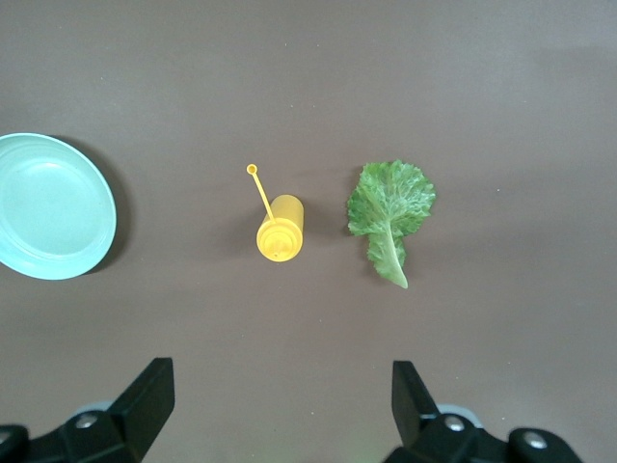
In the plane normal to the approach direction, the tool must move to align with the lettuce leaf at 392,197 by 0.12 meters to the right and 0.07 meters up.
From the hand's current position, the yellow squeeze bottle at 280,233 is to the left.
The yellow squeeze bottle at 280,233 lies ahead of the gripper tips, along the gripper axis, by 0.21 meters.
